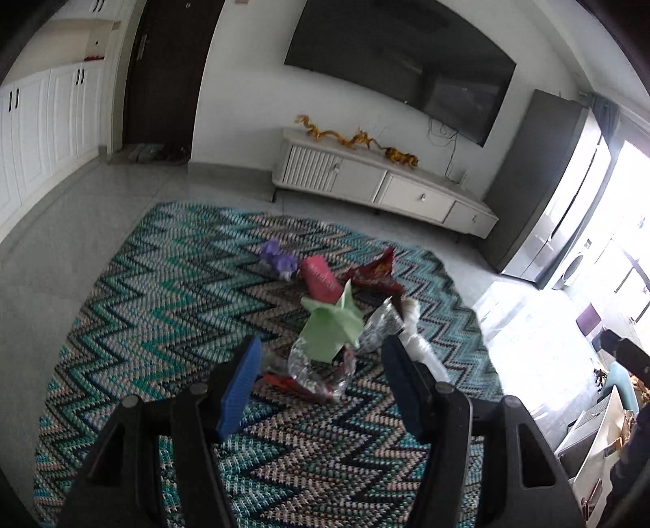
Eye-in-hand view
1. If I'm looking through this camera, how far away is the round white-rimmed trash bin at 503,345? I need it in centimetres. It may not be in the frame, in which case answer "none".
none
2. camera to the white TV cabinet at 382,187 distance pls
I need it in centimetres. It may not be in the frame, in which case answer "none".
144.8 cm
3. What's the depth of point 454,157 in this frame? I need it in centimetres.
162.3 cm
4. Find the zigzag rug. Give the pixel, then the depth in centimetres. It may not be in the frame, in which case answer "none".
163,293, 25.3 cm
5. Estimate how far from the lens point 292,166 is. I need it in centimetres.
127.8 cm
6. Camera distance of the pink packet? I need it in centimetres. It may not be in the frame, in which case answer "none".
30.8 cm
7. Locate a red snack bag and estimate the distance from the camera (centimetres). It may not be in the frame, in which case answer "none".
374,272, 34.7 cm
